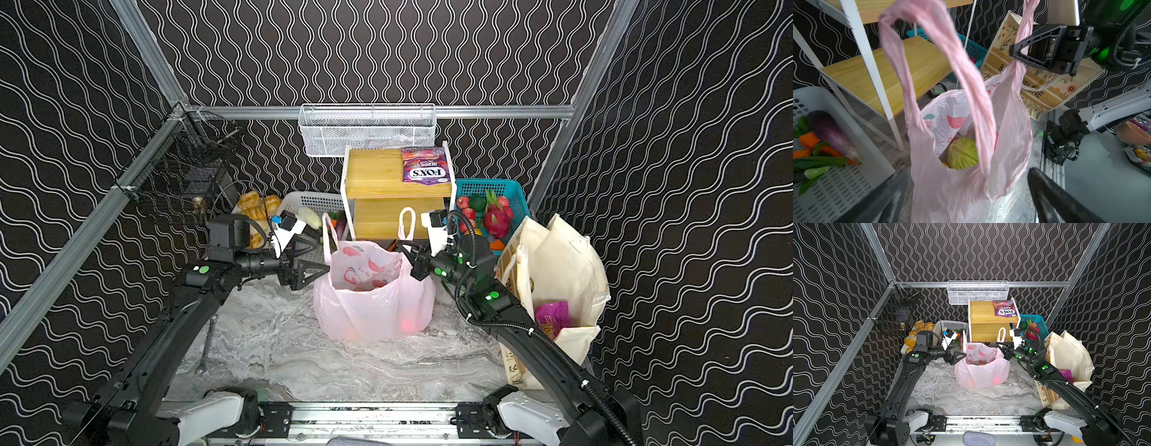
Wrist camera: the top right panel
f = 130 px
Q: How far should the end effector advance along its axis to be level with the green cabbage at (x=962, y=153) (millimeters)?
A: approx. 176 mm
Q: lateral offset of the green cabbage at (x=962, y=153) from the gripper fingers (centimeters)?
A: 1.3 cm to the left
